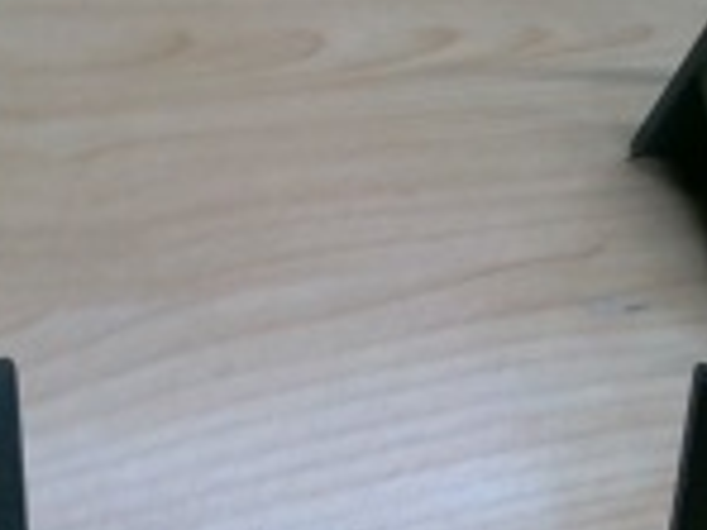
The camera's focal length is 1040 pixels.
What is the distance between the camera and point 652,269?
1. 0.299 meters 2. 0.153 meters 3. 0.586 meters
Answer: 1
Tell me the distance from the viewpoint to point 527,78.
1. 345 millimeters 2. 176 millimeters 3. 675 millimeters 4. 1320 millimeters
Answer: 1
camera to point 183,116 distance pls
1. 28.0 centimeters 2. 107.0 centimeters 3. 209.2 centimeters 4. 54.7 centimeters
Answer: 1
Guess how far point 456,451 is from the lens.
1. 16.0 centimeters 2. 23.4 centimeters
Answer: 2
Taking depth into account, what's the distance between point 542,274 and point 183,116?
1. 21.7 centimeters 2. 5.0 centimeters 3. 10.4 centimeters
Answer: 3
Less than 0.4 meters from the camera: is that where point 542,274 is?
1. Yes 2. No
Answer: 1
